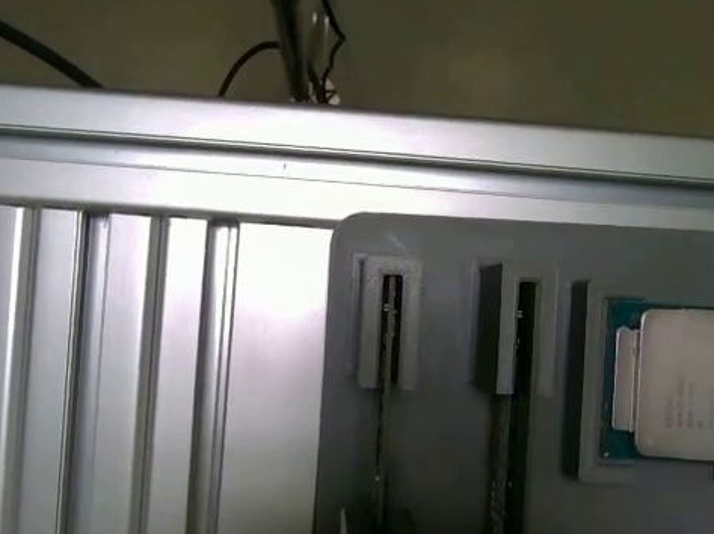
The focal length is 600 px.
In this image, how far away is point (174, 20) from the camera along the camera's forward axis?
41.20 inches

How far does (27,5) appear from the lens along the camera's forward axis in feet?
3.398

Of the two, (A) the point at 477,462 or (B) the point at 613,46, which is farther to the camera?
(B) the point at 613,46

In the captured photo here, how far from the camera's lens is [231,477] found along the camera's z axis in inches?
7.08

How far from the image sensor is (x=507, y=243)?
0.594ft

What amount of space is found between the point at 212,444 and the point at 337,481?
4.2 cm

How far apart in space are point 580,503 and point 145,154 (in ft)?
0.568

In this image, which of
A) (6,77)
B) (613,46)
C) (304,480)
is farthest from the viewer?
(613,46)

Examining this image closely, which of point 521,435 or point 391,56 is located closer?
point 521,435

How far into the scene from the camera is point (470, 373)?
0.178 m

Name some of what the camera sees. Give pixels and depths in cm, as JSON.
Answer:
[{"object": "processor lid", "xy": [698, 383], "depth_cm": 16.8}]

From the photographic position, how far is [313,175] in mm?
191

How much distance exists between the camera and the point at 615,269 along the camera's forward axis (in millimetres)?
181

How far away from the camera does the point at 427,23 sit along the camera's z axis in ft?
3.549

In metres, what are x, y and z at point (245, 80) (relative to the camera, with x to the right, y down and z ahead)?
(-0.194, -0.321, 1.039)

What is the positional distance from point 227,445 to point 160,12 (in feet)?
3.428

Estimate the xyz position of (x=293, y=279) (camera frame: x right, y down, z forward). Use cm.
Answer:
(-2.0, 0.4, 18.5)

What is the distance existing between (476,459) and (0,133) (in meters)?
0.180
